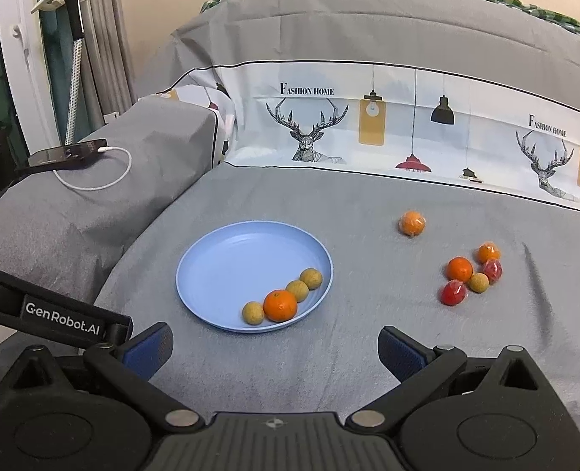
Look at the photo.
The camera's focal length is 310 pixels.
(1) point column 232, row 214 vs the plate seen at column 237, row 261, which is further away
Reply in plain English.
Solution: Given point column 232, row 214 and the plate seen at column 237, row 261, the farther one from the lens is point column 232, row 214.
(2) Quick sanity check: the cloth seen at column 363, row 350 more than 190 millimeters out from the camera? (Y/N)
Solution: Y
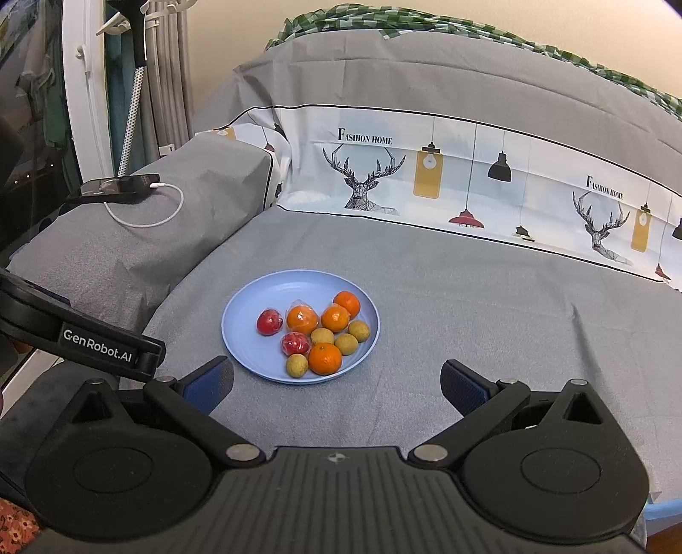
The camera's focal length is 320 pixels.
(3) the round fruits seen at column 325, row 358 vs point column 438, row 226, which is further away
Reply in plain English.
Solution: Given the round fruits seen at column 325, row 358 and point column 438, row 226, the farther one from the lens is point column 438, row 226.
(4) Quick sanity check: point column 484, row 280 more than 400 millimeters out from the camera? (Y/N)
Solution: Y
